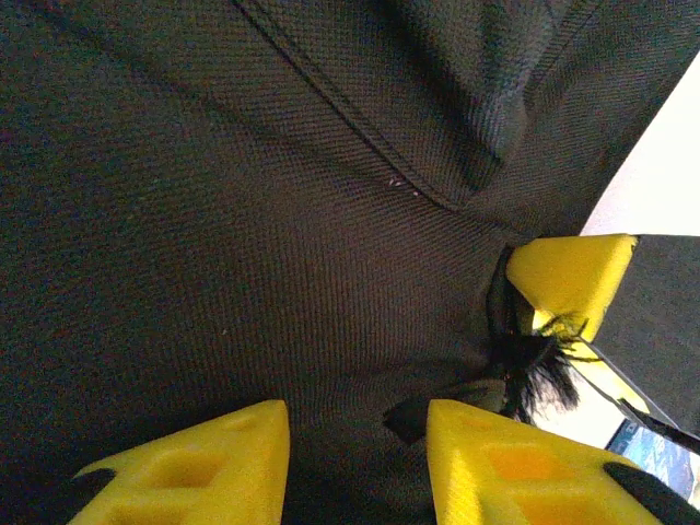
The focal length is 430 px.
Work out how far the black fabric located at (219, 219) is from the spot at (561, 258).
About 10.8 centimeters.
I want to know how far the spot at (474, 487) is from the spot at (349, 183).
About 5.9 centimeters.
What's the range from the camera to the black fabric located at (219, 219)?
About 7.4 centimeters.
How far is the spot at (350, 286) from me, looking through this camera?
About 9.3 centimeters.
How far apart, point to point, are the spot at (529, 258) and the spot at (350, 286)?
About 7.7 centimeters.
